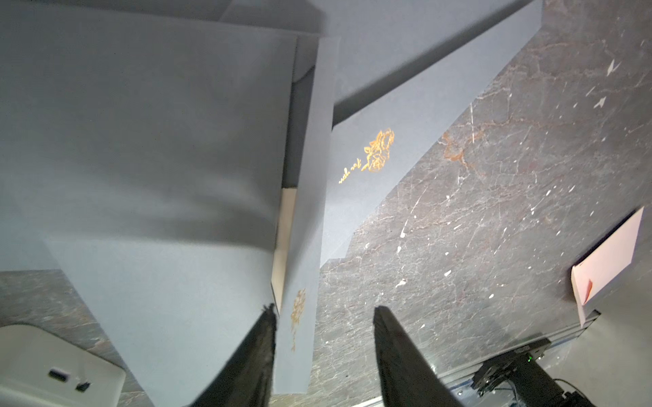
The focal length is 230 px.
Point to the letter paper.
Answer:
(286, 218)

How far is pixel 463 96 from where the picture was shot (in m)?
0.12

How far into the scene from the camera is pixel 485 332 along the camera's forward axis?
0.32 m

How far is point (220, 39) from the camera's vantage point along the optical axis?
78 mm

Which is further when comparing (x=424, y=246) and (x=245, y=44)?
(x=424, y=246)

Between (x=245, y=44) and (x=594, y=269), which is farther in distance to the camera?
(x=594, y=269)

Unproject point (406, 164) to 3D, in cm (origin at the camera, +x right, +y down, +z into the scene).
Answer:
(4.7, -1.6, 13.1)

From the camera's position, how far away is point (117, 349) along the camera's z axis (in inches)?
4.84

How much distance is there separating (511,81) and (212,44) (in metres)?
0.16

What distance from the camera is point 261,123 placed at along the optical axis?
0.09 meters

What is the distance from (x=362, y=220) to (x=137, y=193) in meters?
0.11

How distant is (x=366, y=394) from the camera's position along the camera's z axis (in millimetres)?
274

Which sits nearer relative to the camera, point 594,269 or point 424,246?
point 424,246

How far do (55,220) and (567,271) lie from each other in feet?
1.68

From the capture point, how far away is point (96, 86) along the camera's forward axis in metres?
0.07

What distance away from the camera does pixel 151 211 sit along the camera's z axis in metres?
0.10

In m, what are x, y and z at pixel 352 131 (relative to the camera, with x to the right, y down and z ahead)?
(0.013, -0.028, 0.109)

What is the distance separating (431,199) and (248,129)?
4.90 inches
